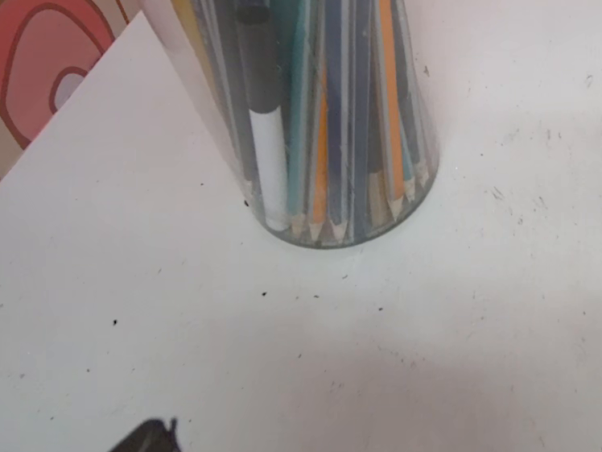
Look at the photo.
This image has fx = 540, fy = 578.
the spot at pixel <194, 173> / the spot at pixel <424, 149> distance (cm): 10.8
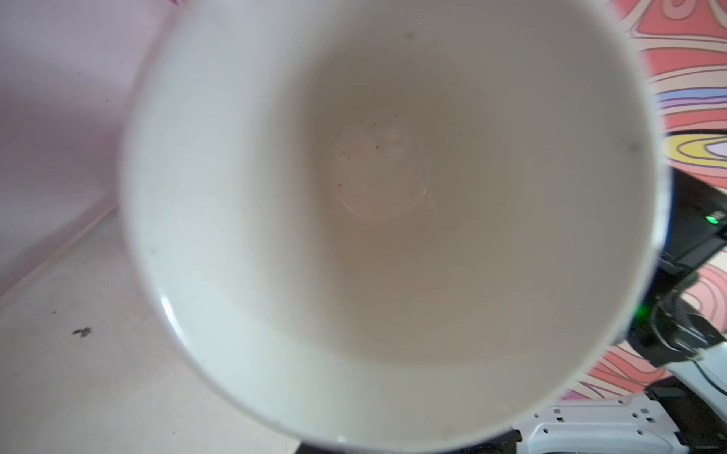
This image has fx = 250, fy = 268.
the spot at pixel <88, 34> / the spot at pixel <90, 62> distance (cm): 3.7
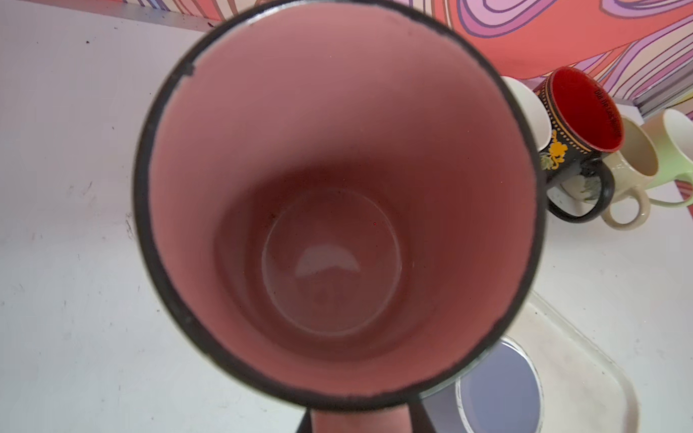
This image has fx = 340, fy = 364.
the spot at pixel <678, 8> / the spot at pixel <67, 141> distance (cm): 77.3
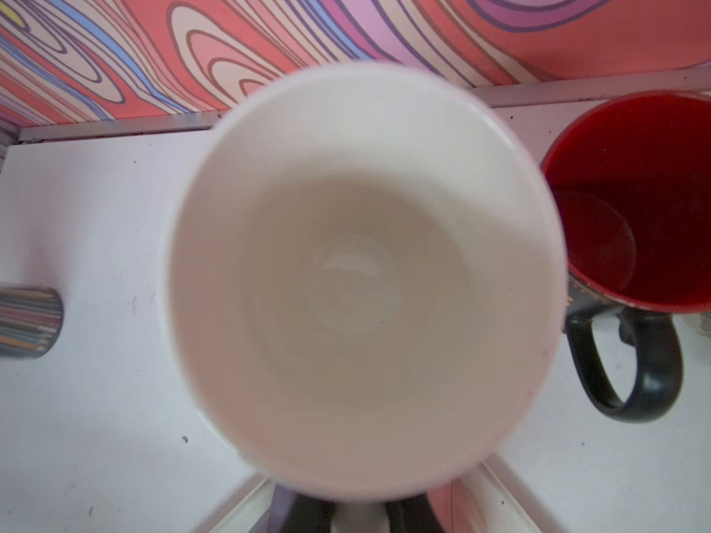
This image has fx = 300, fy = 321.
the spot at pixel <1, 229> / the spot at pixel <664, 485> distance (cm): 77.9
